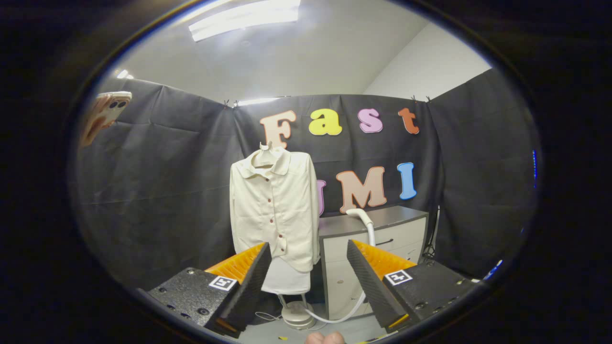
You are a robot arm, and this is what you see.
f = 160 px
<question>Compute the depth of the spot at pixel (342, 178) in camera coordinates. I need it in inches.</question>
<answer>39.6in</answer>
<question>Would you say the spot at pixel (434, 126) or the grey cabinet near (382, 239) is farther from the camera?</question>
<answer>the spot at pixel (434, 126)</answer>
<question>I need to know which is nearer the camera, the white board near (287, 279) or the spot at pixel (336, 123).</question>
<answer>the white board near (287, 279)</answer>
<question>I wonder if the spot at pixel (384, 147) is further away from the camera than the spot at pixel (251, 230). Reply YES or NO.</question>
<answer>YES</answer>
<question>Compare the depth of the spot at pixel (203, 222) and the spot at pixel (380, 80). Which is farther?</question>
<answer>the spot at pixel (380, 80)</answer>
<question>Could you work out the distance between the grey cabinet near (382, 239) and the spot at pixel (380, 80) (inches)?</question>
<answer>94.5in</answer>
